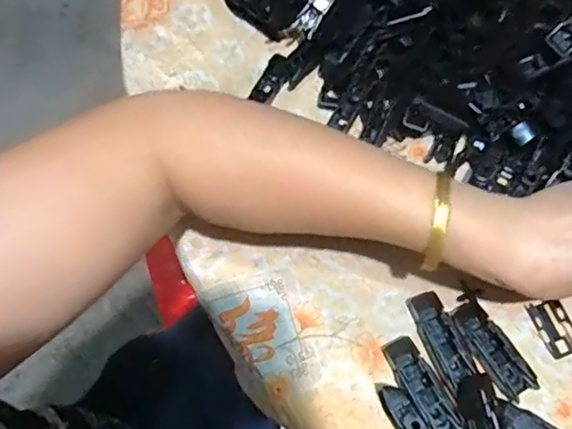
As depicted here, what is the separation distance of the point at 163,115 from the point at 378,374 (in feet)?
0.677

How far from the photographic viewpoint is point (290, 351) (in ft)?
1.134

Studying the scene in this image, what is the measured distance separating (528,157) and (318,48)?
183 millimetres

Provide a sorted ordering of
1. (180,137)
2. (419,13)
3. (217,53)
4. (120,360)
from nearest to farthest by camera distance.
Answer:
(180,137)
(419,13)
(217,53)
(120,360)

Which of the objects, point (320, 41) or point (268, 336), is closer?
point (268, 336)

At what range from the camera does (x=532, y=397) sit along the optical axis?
12.62 inches

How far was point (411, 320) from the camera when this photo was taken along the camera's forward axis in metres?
0.351

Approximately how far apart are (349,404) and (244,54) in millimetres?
294

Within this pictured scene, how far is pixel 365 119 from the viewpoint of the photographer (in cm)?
41.1

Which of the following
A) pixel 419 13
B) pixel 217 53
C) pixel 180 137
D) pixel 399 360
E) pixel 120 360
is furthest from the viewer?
pixel 120 360

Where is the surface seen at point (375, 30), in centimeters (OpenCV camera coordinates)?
(7.0, -14.2, 41.0)

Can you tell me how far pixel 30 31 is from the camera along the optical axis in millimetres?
1599

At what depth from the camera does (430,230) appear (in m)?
0.287

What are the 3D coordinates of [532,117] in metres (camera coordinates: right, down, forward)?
(0.181, -0.071, 0.376)

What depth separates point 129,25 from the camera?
18.62 inches

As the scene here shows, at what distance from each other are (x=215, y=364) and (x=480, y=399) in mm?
286

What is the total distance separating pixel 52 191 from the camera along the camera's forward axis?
0.854ft

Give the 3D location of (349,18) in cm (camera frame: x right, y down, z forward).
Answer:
(5.0, -15.2, 41.5)

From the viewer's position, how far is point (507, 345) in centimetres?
33.1

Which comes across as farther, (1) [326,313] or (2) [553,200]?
(1) [326,313]

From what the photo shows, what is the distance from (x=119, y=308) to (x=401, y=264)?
2.884 feet

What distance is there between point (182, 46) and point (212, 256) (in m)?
0.189

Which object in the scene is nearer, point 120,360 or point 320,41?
point 320,41
